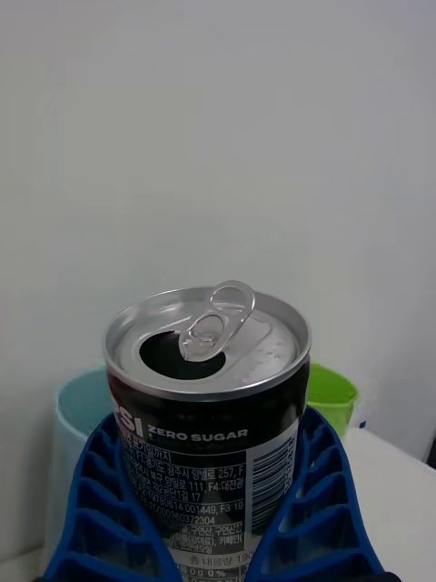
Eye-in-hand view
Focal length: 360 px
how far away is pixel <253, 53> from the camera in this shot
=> 16.4 in from the camera.
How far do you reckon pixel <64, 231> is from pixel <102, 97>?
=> It comes to 5.1 in.
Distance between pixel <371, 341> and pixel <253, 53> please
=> About 24.5 in apart.
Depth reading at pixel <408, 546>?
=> That's 20.4 in.
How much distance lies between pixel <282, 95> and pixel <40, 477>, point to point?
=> That's roughly 21.6 in.
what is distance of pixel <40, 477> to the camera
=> That's 15.7 in.
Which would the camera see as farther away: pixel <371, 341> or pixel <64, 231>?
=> Pixel <371, 341> is the more distant one.
